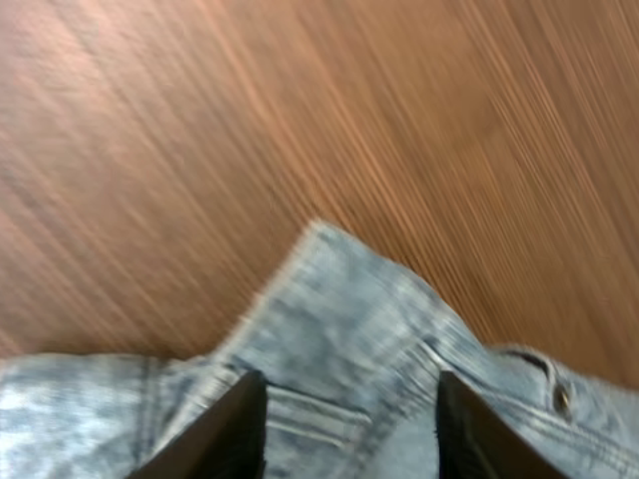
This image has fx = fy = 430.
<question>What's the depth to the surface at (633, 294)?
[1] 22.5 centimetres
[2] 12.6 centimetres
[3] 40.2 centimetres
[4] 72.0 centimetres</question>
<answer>[1]</answer>
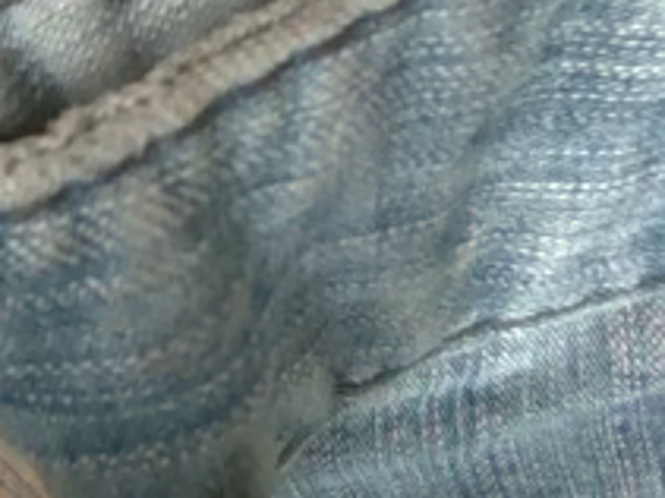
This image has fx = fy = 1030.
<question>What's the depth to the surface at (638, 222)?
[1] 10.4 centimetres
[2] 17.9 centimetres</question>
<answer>[1]</answer>
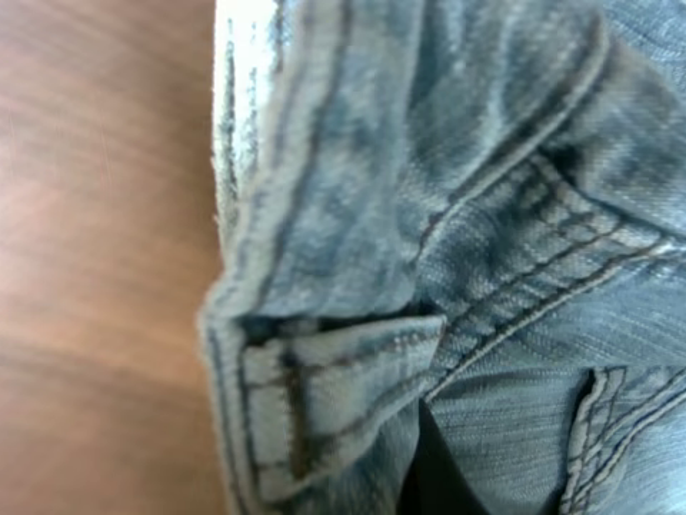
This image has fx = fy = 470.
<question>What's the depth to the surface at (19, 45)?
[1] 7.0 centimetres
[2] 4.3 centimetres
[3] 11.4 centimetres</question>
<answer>[1]</answer>
